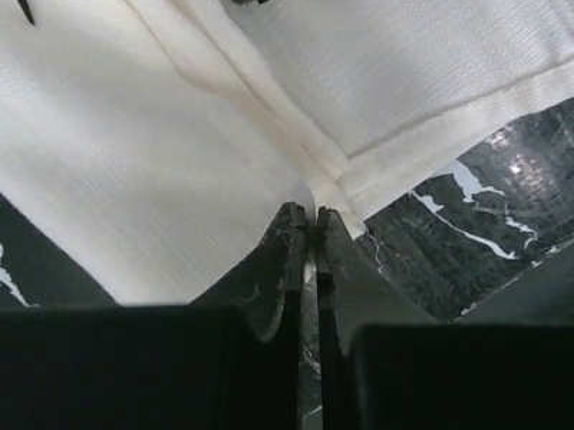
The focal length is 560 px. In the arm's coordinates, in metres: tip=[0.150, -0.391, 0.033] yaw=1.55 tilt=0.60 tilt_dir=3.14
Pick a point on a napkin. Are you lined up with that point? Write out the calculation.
Napkin: pixel (76, 88)
Where the gripper would land if it went straight down: (317, 197)
Offset right in the image ≈ -0.069 m
Offset up in the image ≈ 0.032 m
Image right, in the arm's axes = (cos(yaw), sin(yaw)) = (cos(1.55), sin(1.55)) = (0.021, 1.000)
Image up, in the arm's axes = (-sin(yaw), cos(yaw)) = (-1.000, 0.021)
Move = offset right × image right + offset up × image up = -0.069 × (0.021, 1.000) + 0.032 × (-1.000, 0.021) = (-0.033, -0.068) m
Goal = tip + move = (0.150, -0.391) + (-0.033, -0.068) = (0.117, -0.459) m
Length of the move = √((-0.033)² + (-0.068)²) = 0.076 m
Lined up (within 0.02 m)? 0.076 ≥ 0.02, so no
